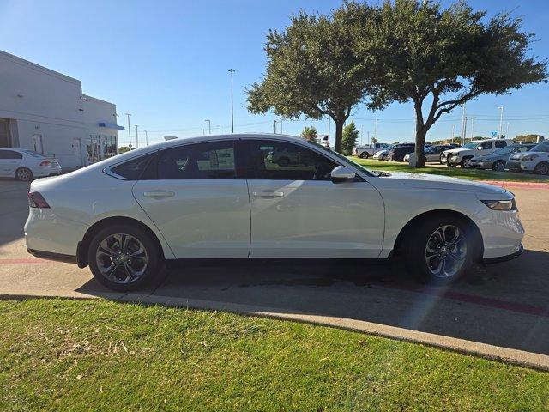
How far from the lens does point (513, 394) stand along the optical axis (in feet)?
8.16

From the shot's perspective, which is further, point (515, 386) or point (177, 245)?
point (177, 245)

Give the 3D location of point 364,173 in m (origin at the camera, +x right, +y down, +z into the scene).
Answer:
(0.96, -0.34, 4.36)

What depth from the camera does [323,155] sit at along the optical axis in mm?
4328

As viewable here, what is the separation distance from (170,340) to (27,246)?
230cm

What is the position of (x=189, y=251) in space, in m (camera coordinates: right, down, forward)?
(-0.90, 0.48, 4.31)

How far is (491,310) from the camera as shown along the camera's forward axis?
3824mm

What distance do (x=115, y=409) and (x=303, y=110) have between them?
25.3m

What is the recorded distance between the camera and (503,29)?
19.0 m

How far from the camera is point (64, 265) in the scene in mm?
5367

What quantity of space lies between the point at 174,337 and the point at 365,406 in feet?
5.03

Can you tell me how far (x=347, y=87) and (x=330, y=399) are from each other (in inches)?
842

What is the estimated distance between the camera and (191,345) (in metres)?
3.06

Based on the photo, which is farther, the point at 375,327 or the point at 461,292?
the point at 461,292

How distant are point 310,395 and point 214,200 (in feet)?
7.41

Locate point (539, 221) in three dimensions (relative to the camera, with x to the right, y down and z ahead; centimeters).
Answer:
(520, 31, 805)

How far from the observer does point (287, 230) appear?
14.0 ft

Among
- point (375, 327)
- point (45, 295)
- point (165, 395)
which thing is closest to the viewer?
point (165, 395)

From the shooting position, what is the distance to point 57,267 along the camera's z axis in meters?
5.30

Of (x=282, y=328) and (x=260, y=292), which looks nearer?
(x=282, y=328)

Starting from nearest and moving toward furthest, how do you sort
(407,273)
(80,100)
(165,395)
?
(165,395), (407,273), (80,100)

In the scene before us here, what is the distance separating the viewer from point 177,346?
3.05 m

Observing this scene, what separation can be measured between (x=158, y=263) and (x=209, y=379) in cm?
191
